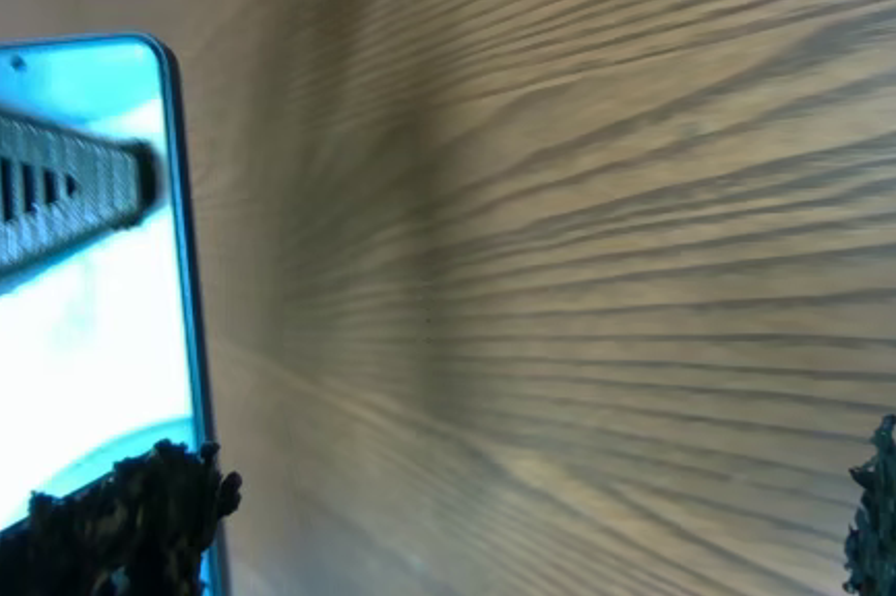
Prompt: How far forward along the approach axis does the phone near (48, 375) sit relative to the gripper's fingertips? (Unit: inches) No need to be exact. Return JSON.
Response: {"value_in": 3}

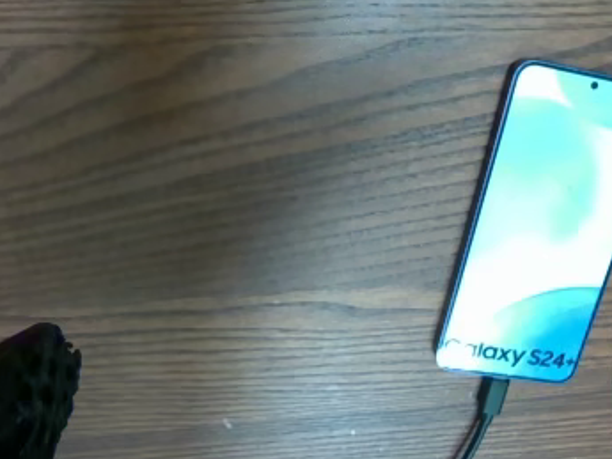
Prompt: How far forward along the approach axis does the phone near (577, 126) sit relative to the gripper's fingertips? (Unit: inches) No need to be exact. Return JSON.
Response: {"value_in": 7}

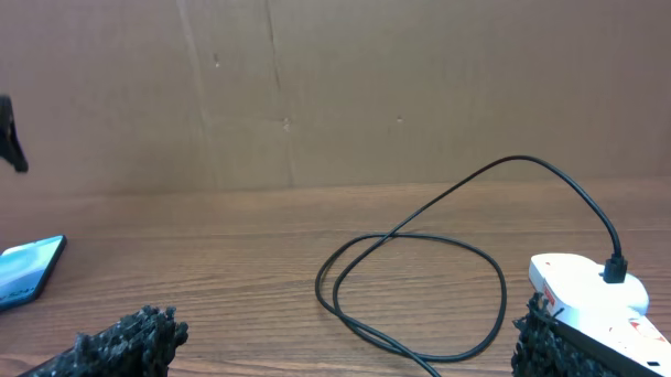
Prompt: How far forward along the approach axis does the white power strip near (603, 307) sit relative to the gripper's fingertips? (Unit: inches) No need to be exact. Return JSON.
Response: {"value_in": 5}

